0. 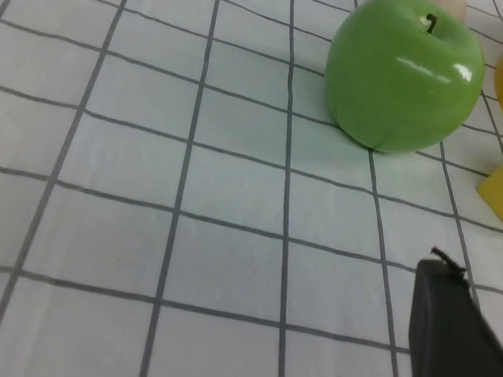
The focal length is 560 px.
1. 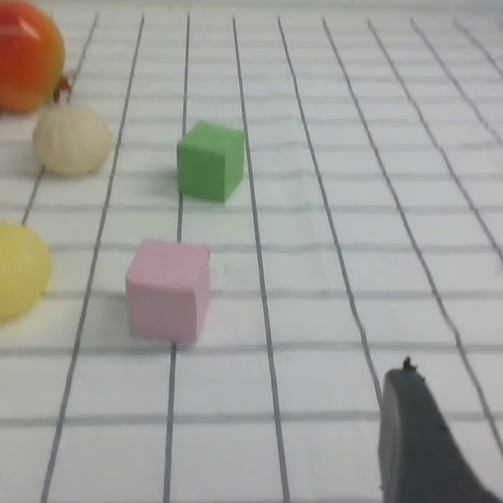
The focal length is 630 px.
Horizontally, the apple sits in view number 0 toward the right.
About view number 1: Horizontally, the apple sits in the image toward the left.
